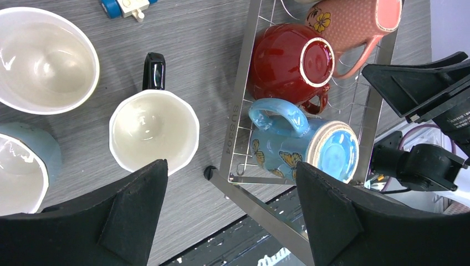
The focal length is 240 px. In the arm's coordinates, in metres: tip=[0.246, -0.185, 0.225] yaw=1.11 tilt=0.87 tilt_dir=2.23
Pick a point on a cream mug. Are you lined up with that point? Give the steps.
Cream mug: pixel (154, 122)
Spot straight below the gripper: (183, 141)
Offset right in the picture: about -0.017 m
Offset up in the picture: about 0.017 m
Picture right, in the arm's axes = (cos(yaw), sin(yaw)) = (cos(1.11), sin(1.11)) = (0.445, 0.896)
Picture up, in the arm's axes = (-sin(yaw), cos(yaw)) = (-0.896, 0.445)
Move = offset right * picture right + offset up * picture up = -0.017 * (0.445, 0.896) + 0.017 * (-0.896, 0.445) = (-0.023, -0.008) m
Target = tip + move = (0.246, -0.185) + (-0.023, -0.008) = (0.223, -0.193) m
Distance to move = sqrt((-0.023)^2 + (-0.008)^2) = 0.024 m
Lined up (within 0.02 m)? 0.024 >= 0.02, so no
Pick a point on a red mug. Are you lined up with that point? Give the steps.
Red mug: pixel (292, 57)
Spot straight below the gripper: (183, 141)
Offset right in the picture: about 0.118 m
Offset up in the picture: about 0.090 m
Picture right, in the arm's axes = (cos(yaw), sin(yaw)) = (cos(1.11), sin(1.11)) = (0.445, 0.896)
Picture up, in the arm's axes = (-sin(yaw), cos(yaw)) = (-0.896, 0.445)
Move = offset right * picture right + offset up * picture up = 0.118 * (0.445, 0.896) + 0.090 * (-0.896, 0.445) = (-0.028, 0.146) m
Target = tip + move = (0.246, -0.185) + (-0.028, 0.146) = (0.218, -0.039) m
Distance to move = sqrt((-0.028)^2 + 0.146^2) = 0.149 m
Lined up (within 0.02 m)? 0.149 >= 0.02, so no
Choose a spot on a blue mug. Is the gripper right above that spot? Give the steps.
Blue mug: pixel (292, 138)
Spot straight below the gripper: (183, 141)
Offset right in the picture: about 0.116 m
Offset up in the picture: about 0.000 m
Picture right, in the arm's axes = (cos(yaw), sin(yaw)) = (cos(1.11), sin(1.11)) = (0.445, 0.896)
Picture up, in the arm's axes = (-sin(yaw), cos(yaw)) = (-0.896, 0.445)
Move = offset right * picture right + offset up * picture up = 0.116 * (0.445, 0.896) + 0.000 * (-0.896, 0.445) = (0.052, 0.104) m
Target = tip + move = (0.246, -0.185) + (0.052, 0.104) = (0.298, -0.081) m
Distance to move = sqrt(0.052^2 + 0.104^2) = 0.116 m
Lined up (within 0.02 m)? 0.116 >= 0.02, so no
